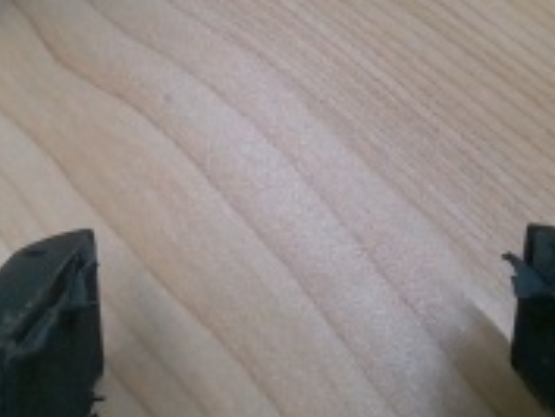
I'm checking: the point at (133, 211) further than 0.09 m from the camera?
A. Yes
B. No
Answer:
A
